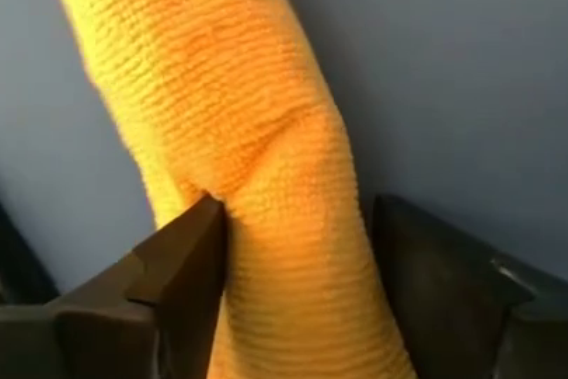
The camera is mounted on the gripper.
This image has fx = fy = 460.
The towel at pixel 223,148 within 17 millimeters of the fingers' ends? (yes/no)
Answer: No.
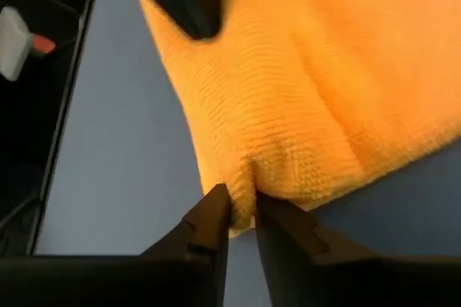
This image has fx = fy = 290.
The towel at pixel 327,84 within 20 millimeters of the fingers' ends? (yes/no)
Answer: No.
